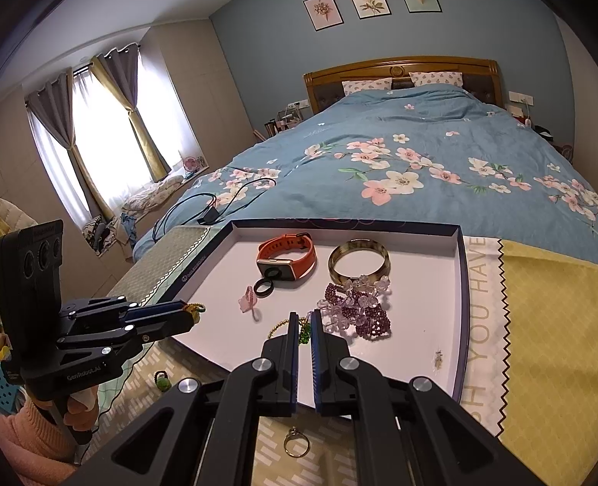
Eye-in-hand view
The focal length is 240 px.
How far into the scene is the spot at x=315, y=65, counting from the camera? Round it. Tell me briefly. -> From the viewpoint of this photo, the spot at x=315, y=65 is 1.84 metres away.
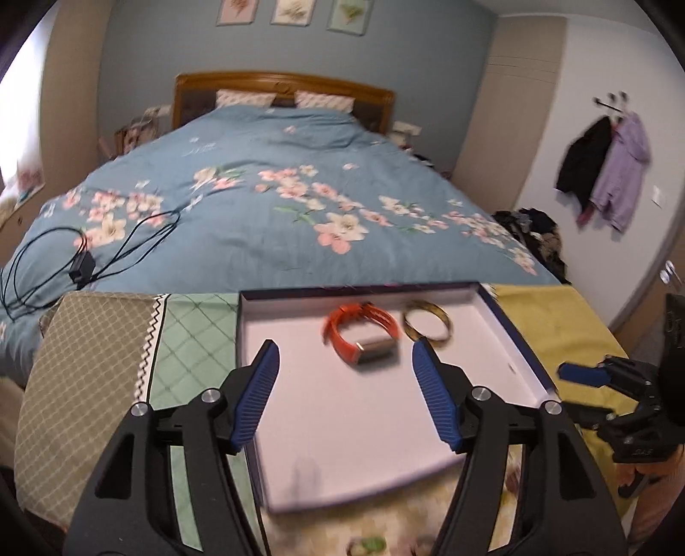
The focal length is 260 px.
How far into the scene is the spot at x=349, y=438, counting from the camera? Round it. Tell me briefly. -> From the viewpoint of this photo, the spot at x=349, y=438 is 0.17 metres away.
